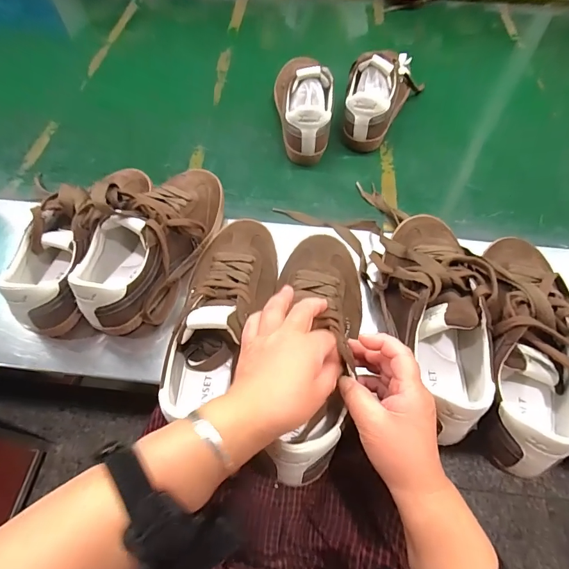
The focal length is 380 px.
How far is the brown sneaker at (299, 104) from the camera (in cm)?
64.9
